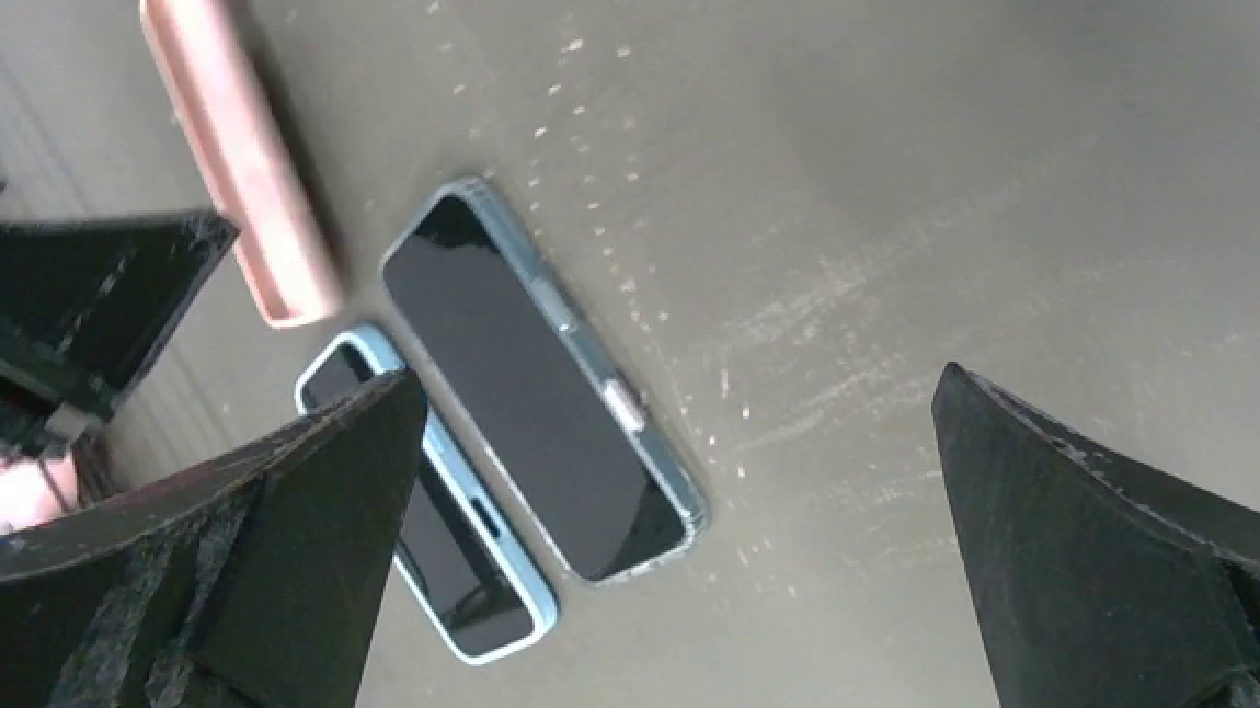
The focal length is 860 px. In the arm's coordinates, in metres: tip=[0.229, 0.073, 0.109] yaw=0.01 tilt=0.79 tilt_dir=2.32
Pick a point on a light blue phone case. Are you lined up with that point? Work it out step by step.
Light blue phone case: at (498, 538)
Where the gripper would land if lowered vertically: (893, 251)
Error right in the picture ≈ -0.154 m
Error up in the picture ≈ -0.147 m
Picture right, in the arm's axes = (cos(yaw), sin(yaw)) = (cos(0.01), sin(0.01)) = (1.000, 0.010)
Picture up, in the arm's axes = (-sin(yaw), cos(yaw)) = (-0.010, 1.000)
Move = error right × picture right + error up × picture up = -0.154 × (1.000, 0.010) + (-0.147) × (-0.010, 1.000) = (-0.153, -0.149) m
New position = tip + move = (0.229, 0.073) + (-0.153, -0.149) = (0.076, -0.076) m
Distance to move = √((-0.153)² + (-0.149)²) = 0.214 m
Lined up (within 0.02 m)? 0.214 ≥ 0.02, so no
